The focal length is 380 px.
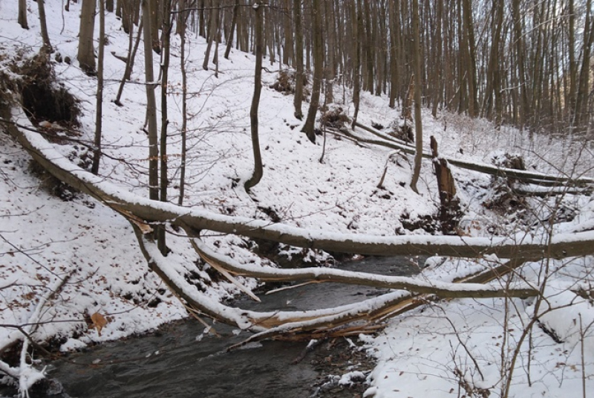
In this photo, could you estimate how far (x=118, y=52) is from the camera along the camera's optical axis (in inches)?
585

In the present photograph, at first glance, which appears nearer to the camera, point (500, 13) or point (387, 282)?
point (387, 282)

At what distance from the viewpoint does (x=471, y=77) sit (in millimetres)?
19438

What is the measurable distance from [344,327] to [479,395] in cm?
266

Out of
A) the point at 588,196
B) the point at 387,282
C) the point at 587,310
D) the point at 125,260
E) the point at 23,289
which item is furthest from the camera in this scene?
the point at 588,196

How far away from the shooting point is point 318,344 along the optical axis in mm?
5426

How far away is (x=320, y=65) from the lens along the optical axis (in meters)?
13.4

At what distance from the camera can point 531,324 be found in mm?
2479

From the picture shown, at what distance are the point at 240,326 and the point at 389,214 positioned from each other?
350 inches

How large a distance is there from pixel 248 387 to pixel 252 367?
470 millimetres

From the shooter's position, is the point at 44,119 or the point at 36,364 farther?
the point at 44,119

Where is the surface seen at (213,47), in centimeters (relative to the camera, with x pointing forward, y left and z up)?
(2338, 514, 931)

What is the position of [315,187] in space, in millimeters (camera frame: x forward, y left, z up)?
(12477, -621, 366)

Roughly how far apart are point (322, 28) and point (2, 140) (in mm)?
13538

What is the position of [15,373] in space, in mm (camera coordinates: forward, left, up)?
(3605, 2666, -1648)

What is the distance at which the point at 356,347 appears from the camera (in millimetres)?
5328

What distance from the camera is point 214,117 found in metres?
13.3

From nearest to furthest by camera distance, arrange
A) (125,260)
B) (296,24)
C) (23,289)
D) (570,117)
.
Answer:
(23,289)
(125,260)
(296,24)
(570,117)

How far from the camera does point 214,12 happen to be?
18625 millimetres

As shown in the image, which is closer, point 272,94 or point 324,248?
point 324,248

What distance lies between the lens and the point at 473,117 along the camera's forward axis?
19.3m

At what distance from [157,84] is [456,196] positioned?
10.3 metres

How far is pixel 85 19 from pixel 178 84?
6.15 m
